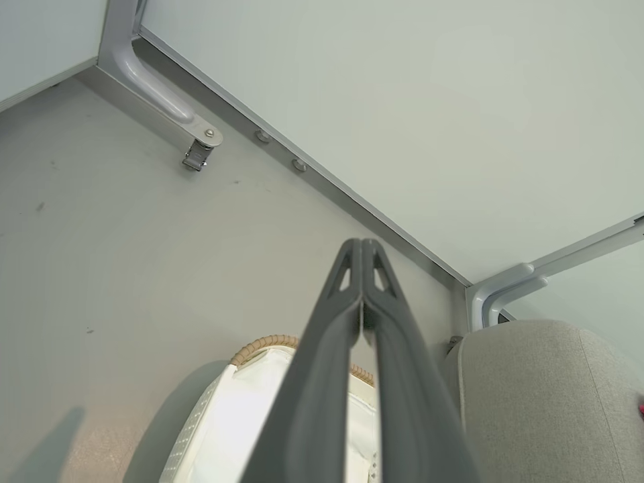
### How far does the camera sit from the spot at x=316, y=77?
about 56.3 cm

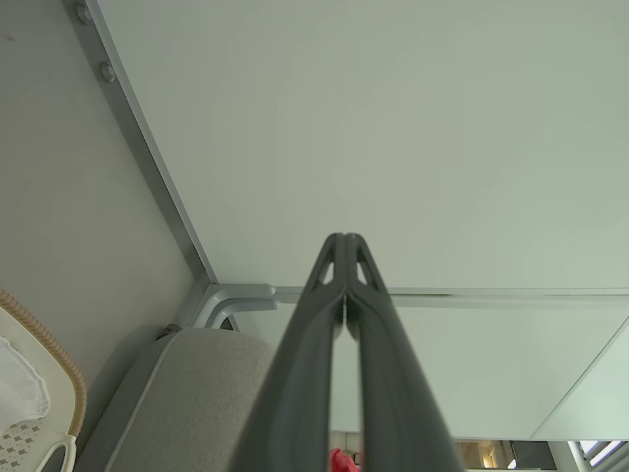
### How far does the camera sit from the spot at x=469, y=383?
about 107.9 cm

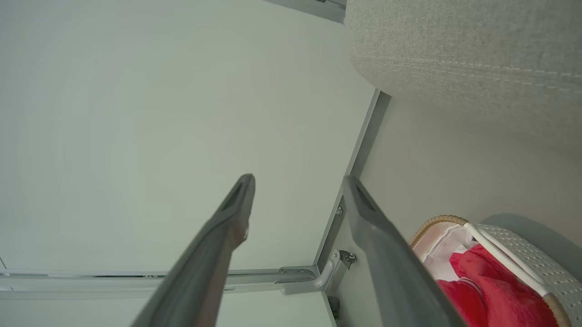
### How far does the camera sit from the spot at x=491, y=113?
about 17.3 cm

